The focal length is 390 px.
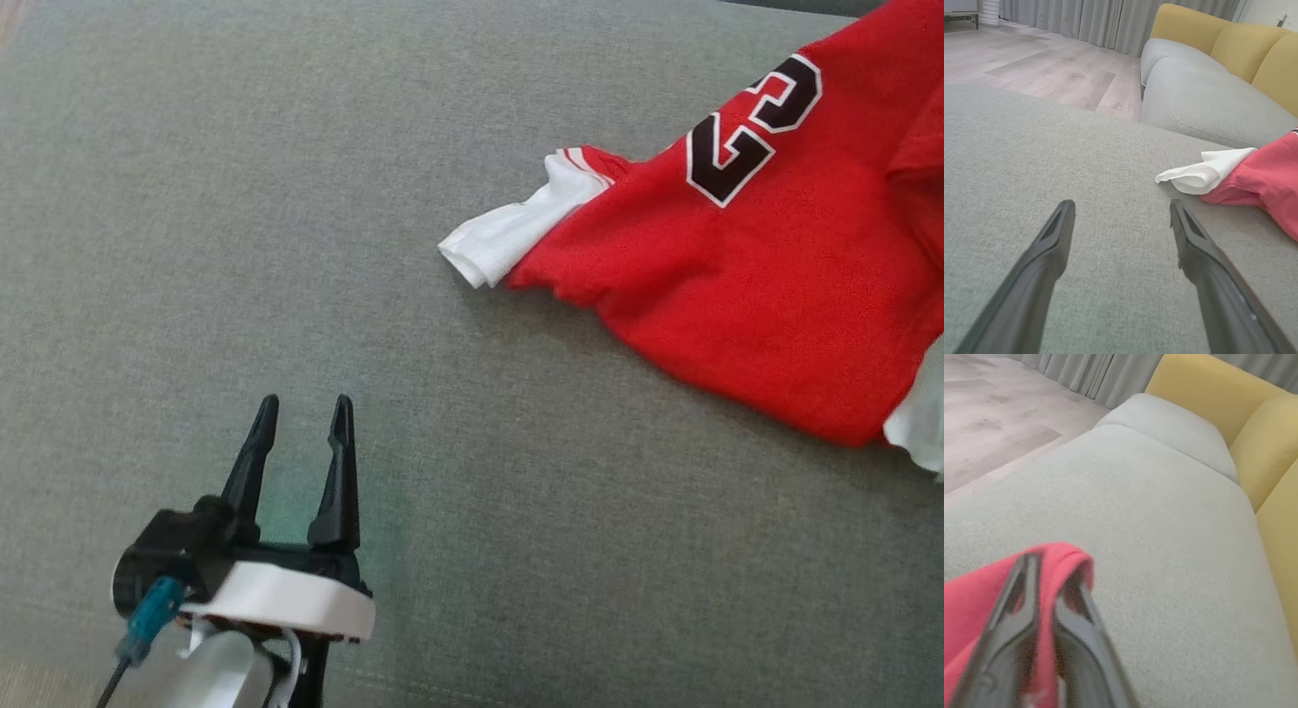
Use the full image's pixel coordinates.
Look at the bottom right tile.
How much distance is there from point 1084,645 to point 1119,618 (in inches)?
15.55

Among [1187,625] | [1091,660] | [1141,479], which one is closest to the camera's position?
[1091,660]

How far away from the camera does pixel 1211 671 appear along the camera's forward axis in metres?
0.465

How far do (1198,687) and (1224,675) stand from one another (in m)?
0.048

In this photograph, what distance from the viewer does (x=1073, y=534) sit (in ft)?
1.808

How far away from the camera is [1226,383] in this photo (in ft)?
8.045

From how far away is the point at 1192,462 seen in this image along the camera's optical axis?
1.263 metres

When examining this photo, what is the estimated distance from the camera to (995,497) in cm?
56.4

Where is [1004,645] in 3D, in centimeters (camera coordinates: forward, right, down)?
(7.1, -2.2, 2.1)

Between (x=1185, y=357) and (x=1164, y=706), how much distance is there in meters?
2.463

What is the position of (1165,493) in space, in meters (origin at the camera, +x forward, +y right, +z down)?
(0.871, 0.091, -0.080)

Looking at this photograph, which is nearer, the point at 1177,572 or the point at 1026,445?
the point at 1177,572

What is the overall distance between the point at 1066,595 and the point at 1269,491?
1.448 metres

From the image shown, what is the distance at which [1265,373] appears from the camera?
3.211m

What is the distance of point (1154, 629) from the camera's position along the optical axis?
1.545 feet

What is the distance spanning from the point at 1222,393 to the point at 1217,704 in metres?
2.317

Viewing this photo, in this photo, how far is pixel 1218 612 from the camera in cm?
57.3

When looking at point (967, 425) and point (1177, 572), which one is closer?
point (1177, 572)

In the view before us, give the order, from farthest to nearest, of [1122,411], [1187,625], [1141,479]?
[1122,411] → [1141,479] → [1187,625]

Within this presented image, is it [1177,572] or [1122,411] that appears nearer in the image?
[1177,572]

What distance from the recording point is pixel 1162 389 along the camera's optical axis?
8.479 ft

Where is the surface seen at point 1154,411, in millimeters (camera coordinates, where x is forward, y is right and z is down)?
(1822, 142, -535)

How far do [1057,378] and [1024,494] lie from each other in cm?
316.5
